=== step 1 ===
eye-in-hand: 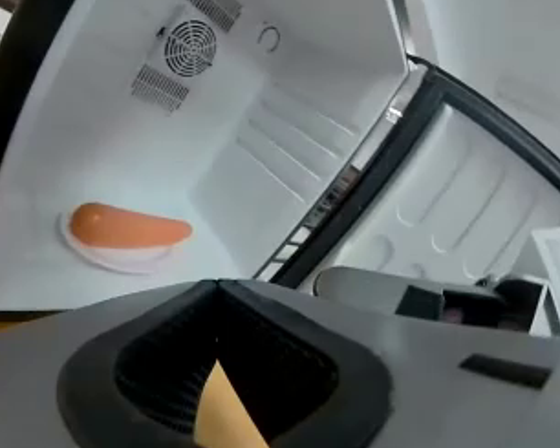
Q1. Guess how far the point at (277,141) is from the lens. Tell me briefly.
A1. It's about 15.4 inches away.

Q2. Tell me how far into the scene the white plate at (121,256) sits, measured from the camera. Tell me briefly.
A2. Roughly 10.1 inches from the viewpoint.

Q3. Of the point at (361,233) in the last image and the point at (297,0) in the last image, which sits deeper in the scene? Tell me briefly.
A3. It would be the point at (361,233) in the last image.

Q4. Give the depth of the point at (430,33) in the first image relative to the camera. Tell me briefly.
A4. Roughly 55.0 inches from the viewpoint.

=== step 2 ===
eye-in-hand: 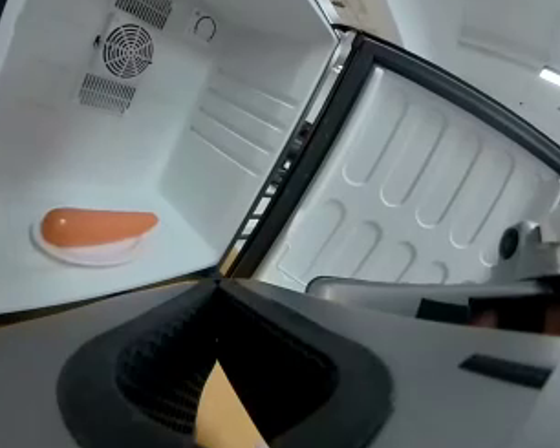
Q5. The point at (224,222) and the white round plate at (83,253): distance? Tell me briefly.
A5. About 8.1 inches apart.

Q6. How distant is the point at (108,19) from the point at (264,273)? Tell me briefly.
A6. Approximately 14.8 inches.

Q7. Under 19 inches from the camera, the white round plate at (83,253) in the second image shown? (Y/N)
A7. Y.

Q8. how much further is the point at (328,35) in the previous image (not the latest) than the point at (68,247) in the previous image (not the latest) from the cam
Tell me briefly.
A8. About 3.5 inches.

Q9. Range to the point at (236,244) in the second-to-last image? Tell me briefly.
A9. 16.4 inches.

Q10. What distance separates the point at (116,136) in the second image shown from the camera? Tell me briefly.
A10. Looks like 13.2 inches.

